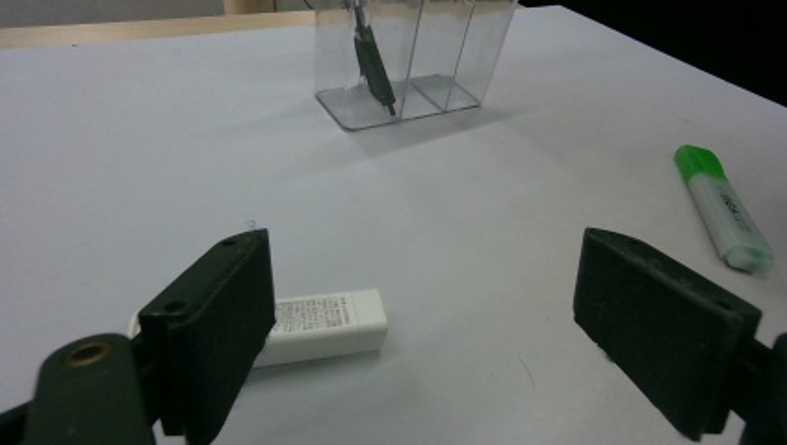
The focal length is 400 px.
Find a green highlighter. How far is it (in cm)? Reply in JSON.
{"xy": [741, 245], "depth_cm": 22.7}
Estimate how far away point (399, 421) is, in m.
0.15
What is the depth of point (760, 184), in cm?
30.8
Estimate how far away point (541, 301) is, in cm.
19.7
